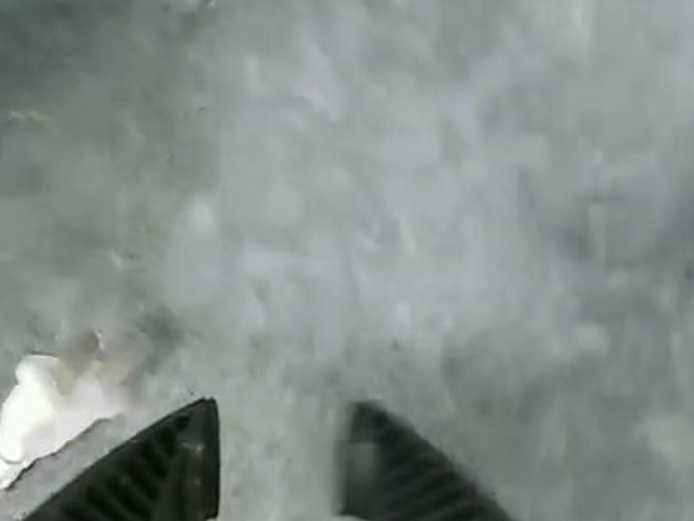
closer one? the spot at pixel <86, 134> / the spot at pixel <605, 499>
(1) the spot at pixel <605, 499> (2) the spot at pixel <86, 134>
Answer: (2) the spot at pixel <86, 134>
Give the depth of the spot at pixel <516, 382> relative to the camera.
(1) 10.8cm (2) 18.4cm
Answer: (2) 18.4cm
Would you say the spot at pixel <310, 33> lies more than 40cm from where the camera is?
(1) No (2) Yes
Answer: (1) No
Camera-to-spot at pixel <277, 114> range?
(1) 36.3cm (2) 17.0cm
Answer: (2) 17.0cm
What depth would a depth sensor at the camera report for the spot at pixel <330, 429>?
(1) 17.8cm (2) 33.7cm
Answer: (1) 17.8cm
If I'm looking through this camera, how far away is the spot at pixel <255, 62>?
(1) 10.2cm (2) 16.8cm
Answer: (2) 16.8cm
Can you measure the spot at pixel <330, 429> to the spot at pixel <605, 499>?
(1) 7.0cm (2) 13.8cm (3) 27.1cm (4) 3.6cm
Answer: (1) 7.0cm
